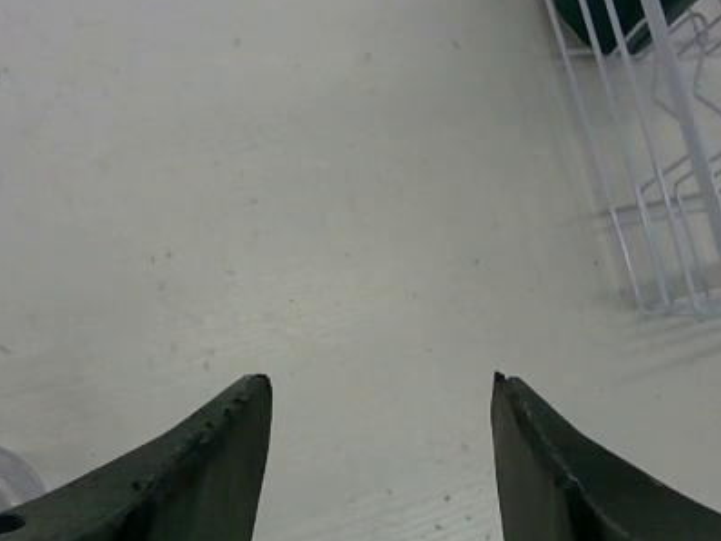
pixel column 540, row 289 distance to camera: 420 millimeters
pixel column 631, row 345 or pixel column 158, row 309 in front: Pixel column 158, row 309
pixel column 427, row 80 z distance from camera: 429 millimeters
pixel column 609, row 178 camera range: 453 millimeters
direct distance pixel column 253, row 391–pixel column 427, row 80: 326 millimeters
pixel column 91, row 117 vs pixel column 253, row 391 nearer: Pixel column 253, row 391
